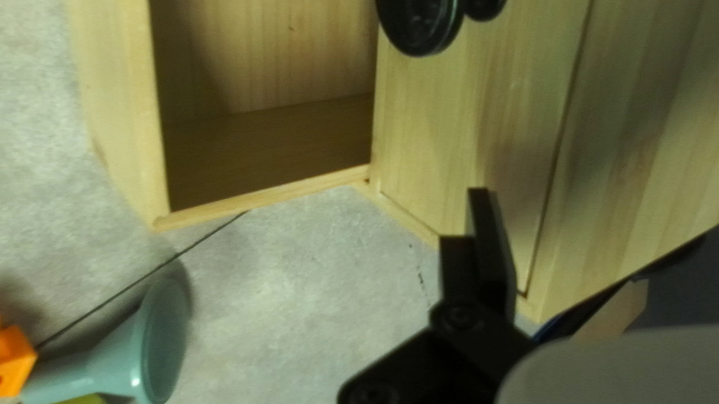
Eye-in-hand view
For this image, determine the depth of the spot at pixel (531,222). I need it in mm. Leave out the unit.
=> 152
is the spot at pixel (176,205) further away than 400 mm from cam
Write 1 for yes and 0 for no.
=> 0
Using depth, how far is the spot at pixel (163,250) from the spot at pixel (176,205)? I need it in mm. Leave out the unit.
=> 100
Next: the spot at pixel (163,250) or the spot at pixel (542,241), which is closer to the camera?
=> spot at pixel (542,241)
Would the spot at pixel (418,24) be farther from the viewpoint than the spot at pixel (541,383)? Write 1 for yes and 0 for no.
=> 1
